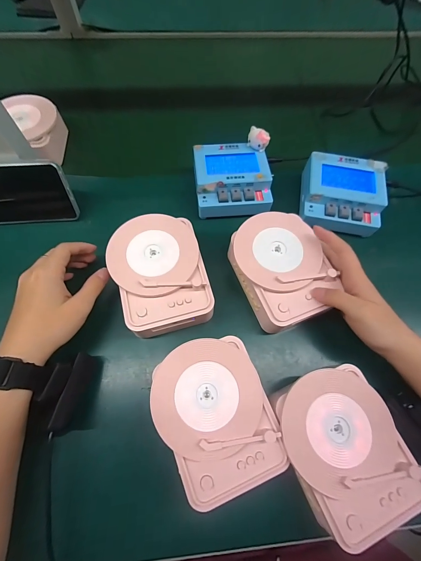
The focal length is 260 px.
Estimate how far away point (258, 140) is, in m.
0.351
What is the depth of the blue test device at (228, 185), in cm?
36.3
